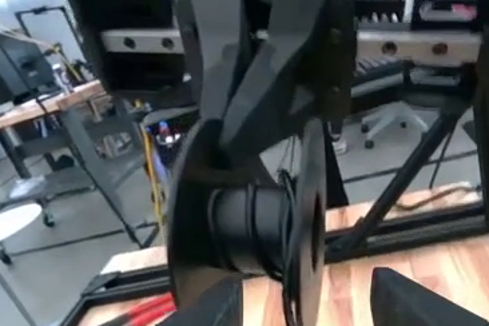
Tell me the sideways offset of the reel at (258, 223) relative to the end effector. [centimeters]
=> 1.5 centimeters to the left
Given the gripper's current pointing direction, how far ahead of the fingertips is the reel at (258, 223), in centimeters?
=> approximately 2.7 centimeters
